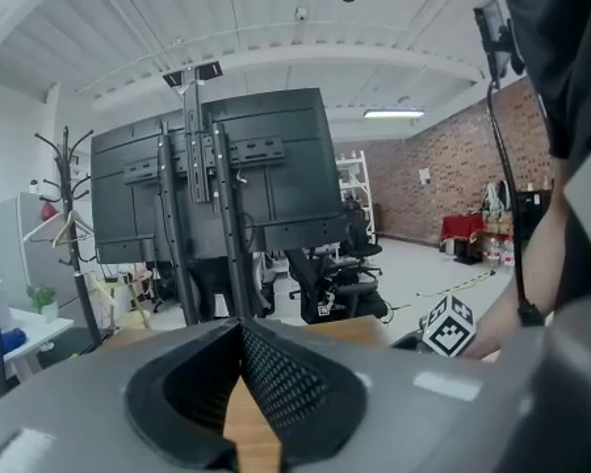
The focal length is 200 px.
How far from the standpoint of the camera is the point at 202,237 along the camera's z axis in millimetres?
697

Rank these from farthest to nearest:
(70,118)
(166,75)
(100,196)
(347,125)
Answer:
1. (347,125)
2. (70,118)
3. (100,196)
4. (166,75)

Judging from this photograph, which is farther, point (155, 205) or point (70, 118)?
point (70, 118)

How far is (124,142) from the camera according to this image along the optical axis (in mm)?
627

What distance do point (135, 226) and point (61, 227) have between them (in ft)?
1.25

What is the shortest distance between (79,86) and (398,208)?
6.13 m

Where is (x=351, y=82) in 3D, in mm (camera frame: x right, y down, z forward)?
(926, -2189, 2471)

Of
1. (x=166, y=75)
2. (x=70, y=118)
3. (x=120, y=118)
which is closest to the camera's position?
(x=166, y=75)

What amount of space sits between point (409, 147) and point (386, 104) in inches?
48.82

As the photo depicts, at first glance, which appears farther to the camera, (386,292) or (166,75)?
(386,292)

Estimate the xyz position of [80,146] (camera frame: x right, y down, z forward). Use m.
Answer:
(-2.254, -0.991, 1.204)

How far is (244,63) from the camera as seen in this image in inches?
60.64

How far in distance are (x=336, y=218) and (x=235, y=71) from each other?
1.97 metres

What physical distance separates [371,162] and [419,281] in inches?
135.58

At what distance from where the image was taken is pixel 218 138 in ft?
1.92

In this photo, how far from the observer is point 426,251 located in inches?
152.44

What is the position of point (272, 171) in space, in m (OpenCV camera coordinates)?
(-0.083, -0.255, 0.748)

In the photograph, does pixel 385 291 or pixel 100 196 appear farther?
pixel 385 291

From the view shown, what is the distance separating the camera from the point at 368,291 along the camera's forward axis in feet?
3.98

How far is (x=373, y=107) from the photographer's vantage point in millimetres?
3334

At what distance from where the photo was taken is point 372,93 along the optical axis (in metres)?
2.86

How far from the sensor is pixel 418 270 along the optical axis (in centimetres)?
298.2

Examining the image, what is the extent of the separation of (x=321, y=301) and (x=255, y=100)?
1221mm
